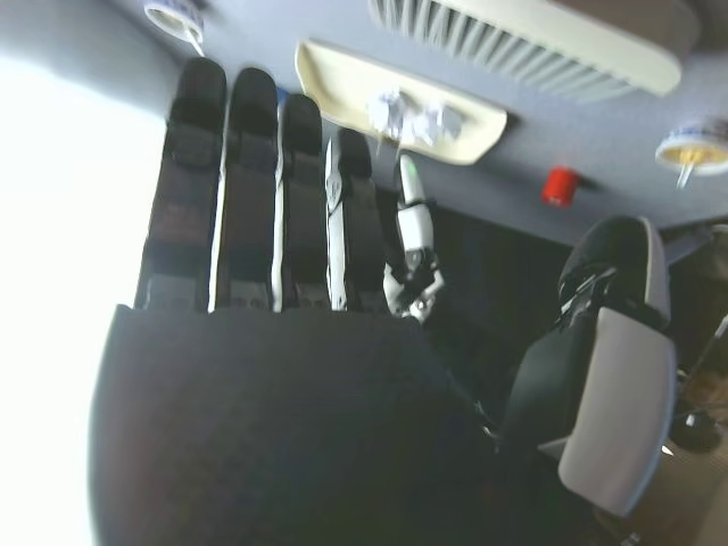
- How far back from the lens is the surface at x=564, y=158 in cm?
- ~33.7 centimeters
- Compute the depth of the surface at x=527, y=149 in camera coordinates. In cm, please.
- ~34.5 centimeters
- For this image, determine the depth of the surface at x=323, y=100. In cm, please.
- ~36.6 centimeters
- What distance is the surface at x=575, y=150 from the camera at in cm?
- ~31.5 centimeters
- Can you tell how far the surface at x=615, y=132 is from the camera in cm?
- ~26.6 centimeters
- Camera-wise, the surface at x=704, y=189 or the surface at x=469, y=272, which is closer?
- the surface at x=704, y=189
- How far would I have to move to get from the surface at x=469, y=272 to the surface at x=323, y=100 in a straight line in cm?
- ~52.7 centimeters
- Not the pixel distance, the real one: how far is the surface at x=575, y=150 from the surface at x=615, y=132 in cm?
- ~5.0 centimeters
